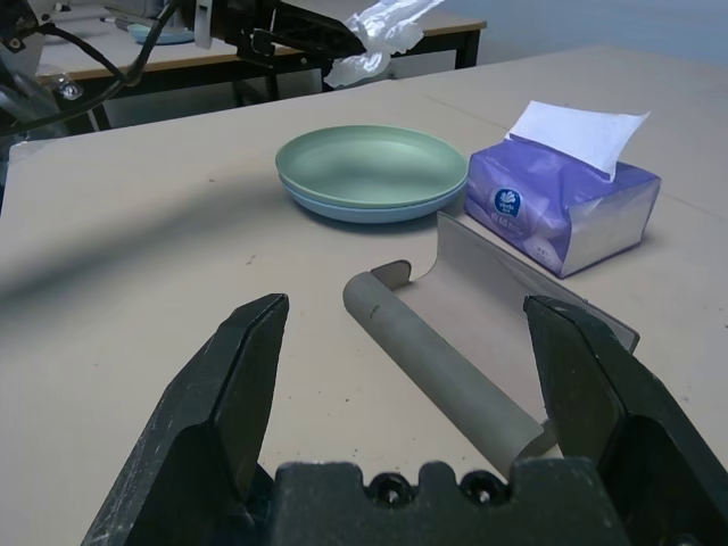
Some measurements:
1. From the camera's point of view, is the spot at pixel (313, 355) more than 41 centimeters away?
No
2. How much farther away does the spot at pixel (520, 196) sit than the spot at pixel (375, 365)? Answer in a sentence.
Relative to the spot at pixel (375, 365), the spot at pixel (520, 196) is further back by 7.7 centimeters.
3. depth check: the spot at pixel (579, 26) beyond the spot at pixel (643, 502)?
Yes
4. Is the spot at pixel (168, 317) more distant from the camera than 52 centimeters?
No
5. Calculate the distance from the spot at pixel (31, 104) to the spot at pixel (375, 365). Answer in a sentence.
A straight line from the spot at pixel (31, 104) to the spot at pixel (375, 365) would be 30.0 centimeters long.
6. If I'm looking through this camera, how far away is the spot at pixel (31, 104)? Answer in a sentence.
The range from the camera to the spot at pixel (31, 104) is 30.9 centimeters.
